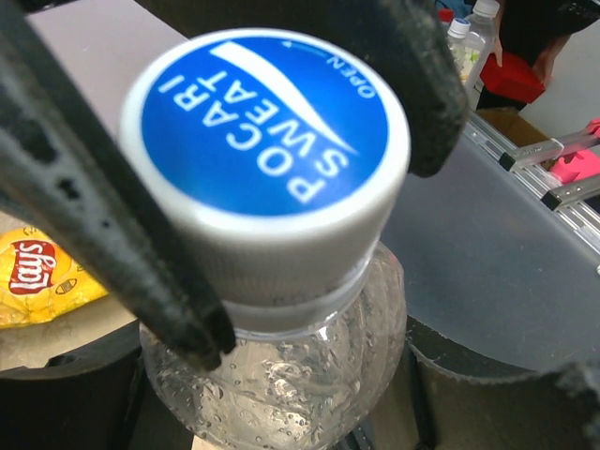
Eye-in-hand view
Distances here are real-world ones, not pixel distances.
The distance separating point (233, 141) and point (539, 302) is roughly 59.4 cm.
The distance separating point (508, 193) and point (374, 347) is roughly 70.0 cm.
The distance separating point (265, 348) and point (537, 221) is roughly 69.6 cm.
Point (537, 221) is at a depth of 62.8 cm.
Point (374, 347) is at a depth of 7.4 cm.
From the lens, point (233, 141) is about 4.7 cm away.
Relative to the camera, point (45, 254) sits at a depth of 45.1 cm.
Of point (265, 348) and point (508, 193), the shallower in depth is point (265, 348).
